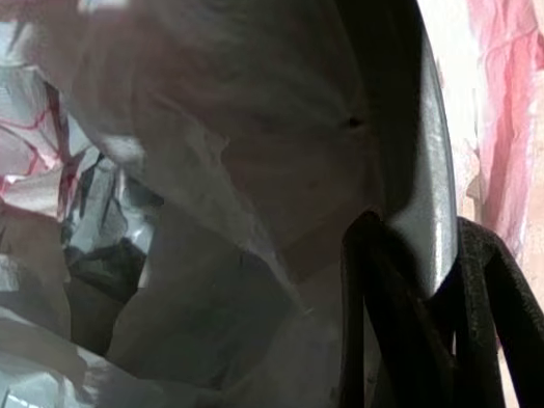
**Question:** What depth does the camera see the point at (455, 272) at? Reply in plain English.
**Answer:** Depth: 100 mm.

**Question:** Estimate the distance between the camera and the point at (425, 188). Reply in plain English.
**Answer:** The point at (425, 188) sits about 98 mm away.

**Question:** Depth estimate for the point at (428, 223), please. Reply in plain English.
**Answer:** It's roughly 98 mm from the lens.

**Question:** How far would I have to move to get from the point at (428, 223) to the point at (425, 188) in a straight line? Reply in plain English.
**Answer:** I get 5 mm.

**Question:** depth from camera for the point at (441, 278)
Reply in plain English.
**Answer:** 99 mm or so.

